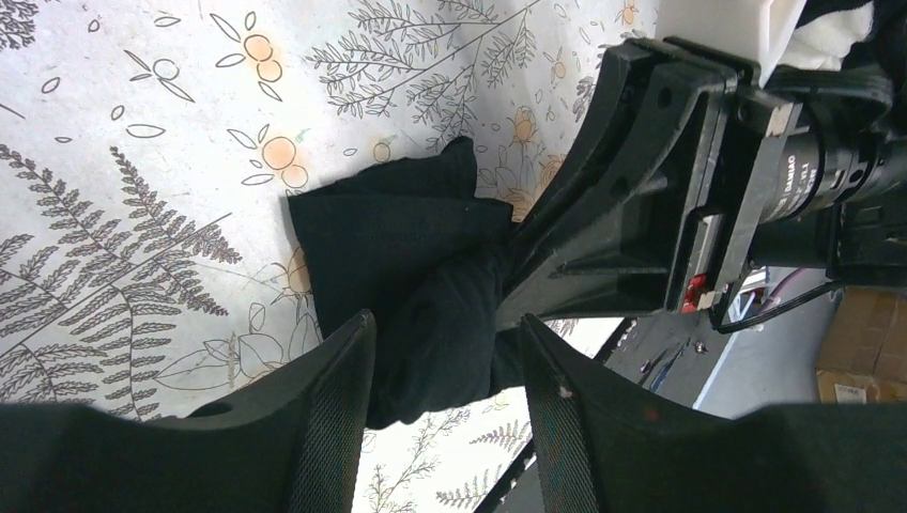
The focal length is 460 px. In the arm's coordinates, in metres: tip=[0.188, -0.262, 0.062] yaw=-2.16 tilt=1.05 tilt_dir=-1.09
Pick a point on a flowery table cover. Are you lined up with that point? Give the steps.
Flowery table cover: at (190, 109)
Going straight down, the gripper lands at: (376, 307)
Error right in the image ≈ -0.065 m
Error up in the image ≈ 0.067 m
Image right, in the arm's axes = (cos(yaw), sin(yaw)) = (cos(-2.16), sin(-2.16)) = (-0.556, -0.831)
Image up, in the arm's axes = (-sin(yaw), cos(yaw)) = (0.831, -0.556)
Move = error right × image right + error up × image up = -0.065 × (-0.556, -0.831) + 0.067 × (0.831, -0.556) = (0.092, 0.017) m
Goal = tip + move = (0.188, -0.262) + (0.092, 0.017) = (0.280, -0.245) m
Distance to move = √(0.092² + 0.017²) = 0.094 m
Lined up (within 0.02 m)? 0.094 ≥ 0.02, so no
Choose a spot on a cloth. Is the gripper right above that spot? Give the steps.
Cloth: at (401, 235)
Going straight down, the gripper lands at: (376, 307)
Error right in the image ≈ 0.008 m
Error up in the image ≈ 0.028 m
Image right, in the arm's axes = (cos(yaw), sin(yaw)) = (cos(-2.16), sin(-2.16)) = (-0.556, -0.831)
Image up, in the arm's axes = (-sin(yaw), cos(yaw)) = (0.831, -0.556)
Move = error right × image right + error up × image up = 0.008 × (-0.556, -0.831) + 0.028 × (0.831, -0.556) = (0.019, -0.022) m
Goal = tip + move = (0.188, -0.262) + (0.019, -0.022) = (0.207, -0.284) m
Distance to move = √(0.019² + (-0.022)²) = 0.029 m
Lined up (within 0.02 m)? 0.029 ≥ 0.02, so no
